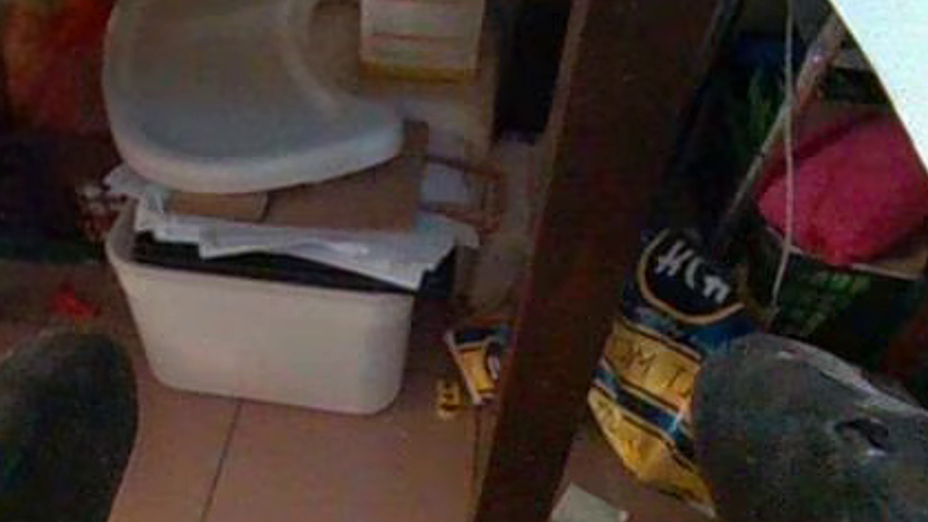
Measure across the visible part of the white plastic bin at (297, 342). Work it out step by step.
Physical span ≈ 29.4 cm
Opposite edges: (124, 289), (401, 374)
Apparent span = √((401 - 124)² + (374 - 289)²) = 290 px
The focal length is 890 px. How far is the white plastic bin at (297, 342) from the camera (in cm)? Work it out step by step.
Depth = focal length × physical span / apparent span = 890 × 29.4 / 290 = 90.2 cm
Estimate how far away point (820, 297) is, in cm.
88.2
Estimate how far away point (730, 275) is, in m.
0.869
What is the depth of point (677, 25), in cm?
42.4
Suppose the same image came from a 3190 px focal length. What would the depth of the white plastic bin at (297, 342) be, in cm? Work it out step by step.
Depth = focal length × physical span / apparent span = 3190 × 29.4 / 290 = 323.4 cm
